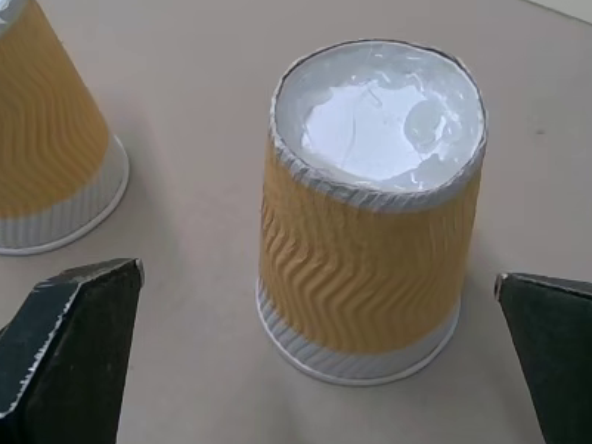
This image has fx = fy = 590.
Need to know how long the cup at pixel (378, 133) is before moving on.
0.100 m
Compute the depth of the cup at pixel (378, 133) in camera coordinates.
0.134 m
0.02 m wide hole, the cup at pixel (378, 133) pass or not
nope
